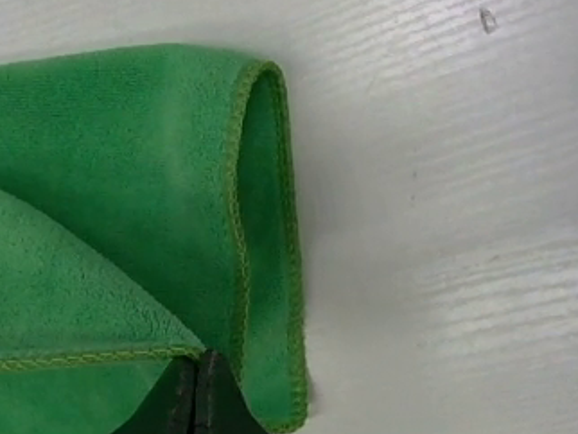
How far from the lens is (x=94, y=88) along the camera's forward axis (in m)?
0.22

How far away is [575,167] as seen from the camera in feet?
0.73

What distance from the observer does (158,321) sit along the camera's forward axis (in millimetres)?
169

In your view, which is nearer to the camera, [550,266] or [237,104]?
[237,104]

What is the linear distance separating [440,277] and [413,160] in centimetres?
3.8

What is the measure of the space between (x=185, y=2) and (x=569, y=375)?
0.17 metres

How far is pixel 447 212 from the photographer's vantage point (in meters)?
0.23

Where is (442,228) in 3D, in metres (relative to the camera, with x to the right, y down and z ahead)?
(0.048, 0.004, 0.230)

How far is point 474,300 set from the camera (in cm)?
23.2

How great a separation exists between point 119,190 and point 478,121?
0.367 feet

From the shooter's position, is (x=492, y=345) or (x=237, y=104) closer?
(x=237, y=104)

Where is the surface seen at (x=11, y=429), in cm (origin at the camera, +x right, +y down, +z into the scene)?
(-9.8, 7.5, 23.8)

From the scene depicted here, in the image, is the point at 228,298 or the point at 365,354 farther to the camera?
the point at 365,354

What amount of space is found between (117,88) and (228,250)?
0.206 feet

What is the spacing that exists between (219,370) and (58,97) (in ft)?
0.43

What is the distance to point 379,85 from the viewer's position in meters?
0.23

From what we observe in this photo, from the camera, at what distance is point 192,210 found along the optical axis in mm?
206

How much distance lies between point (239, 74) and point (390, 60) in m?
0.05

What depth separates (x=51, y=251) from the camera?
0.637ft

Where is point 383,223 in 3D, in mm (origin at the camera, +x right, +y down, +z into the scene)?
(30, 2, 232)

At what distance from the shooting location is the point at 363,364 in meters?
0.24
